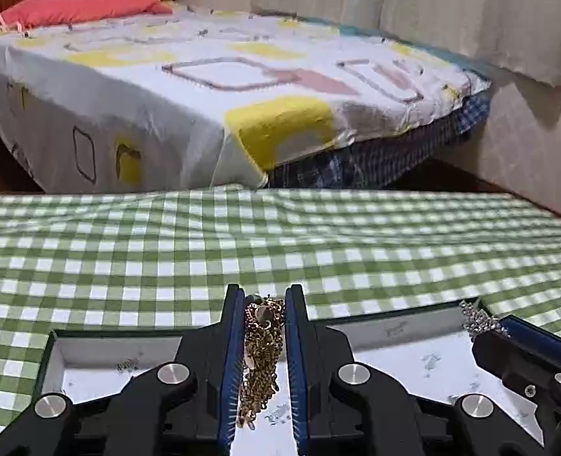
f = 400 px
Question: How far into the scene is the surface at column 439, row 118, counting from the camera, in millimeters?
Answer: 1123 millimeters or so.

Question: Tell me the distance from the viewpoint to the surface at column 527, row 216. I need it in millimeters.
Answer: Somewhere near 549 millimeters.

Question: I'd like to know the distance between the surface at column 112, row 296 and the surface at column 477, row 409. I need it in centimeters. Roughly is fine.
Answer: About 30 centimeters, straight-line.

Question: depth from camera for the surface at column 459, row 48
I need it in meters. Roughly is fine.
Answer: Approximately 1.42 meters.

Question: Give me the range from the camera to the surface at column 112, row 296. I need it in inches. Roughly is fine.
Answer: Around 12 inches.

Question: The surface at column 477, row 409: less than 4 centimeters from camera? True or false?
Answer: False

